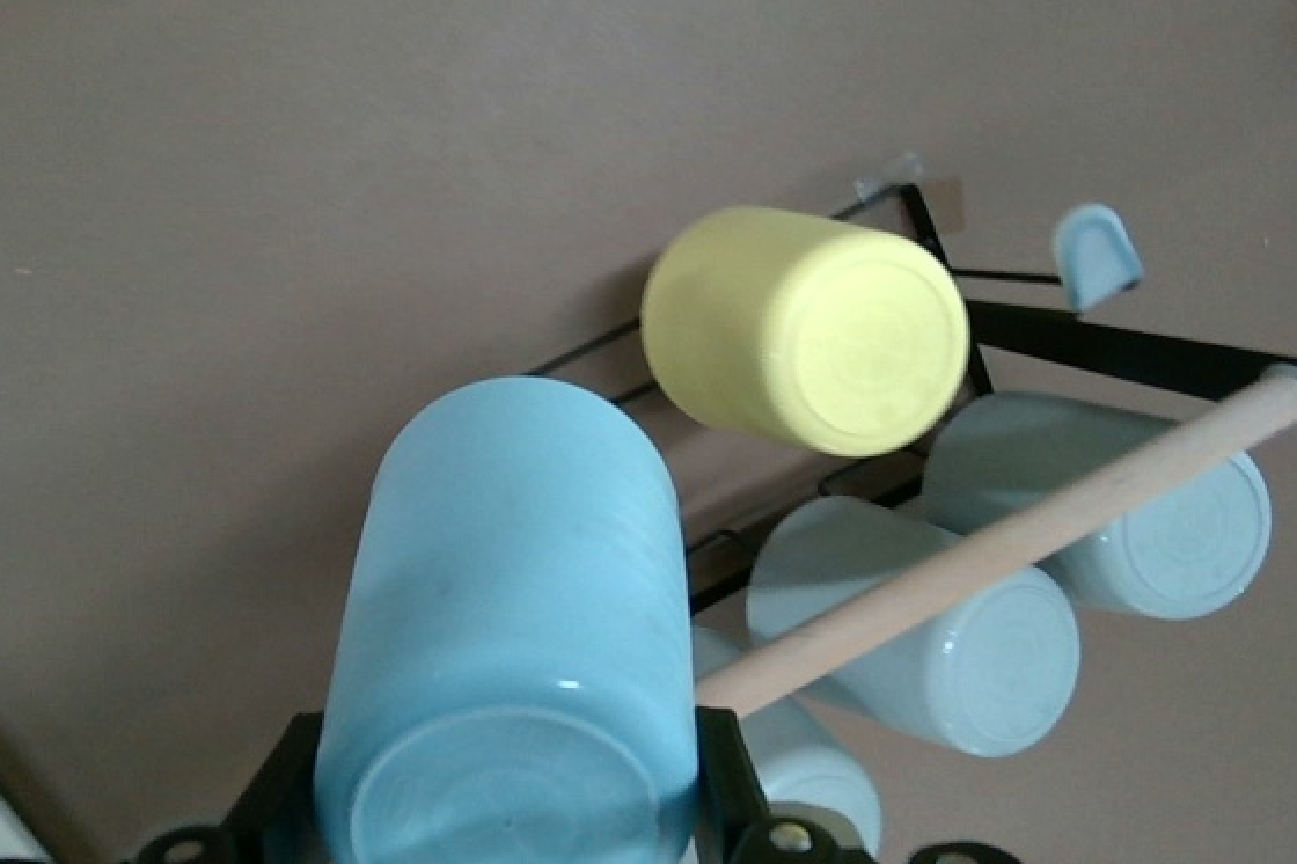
With y measured upward from the image's bottom edge, is the y of the light blue cup at x=506, y=587 less than the y of the yellow cup at x=811, y=330?
yes

From the camera's perspective, is 'to the left of the light blue cup at x=506, y=587' a wrong description of where the yellow cup at x=811, y=330 is?
yes

Suppose a depth sensor read the yellow cup at x=811, y=330 as exactly as far away as the light blue cup at x=506, y=587, and the reading for the light blue cup at x=506, y=587 was accurate. Was the reading for the yellow cup at x=811, y=330 too high or too low?
too low

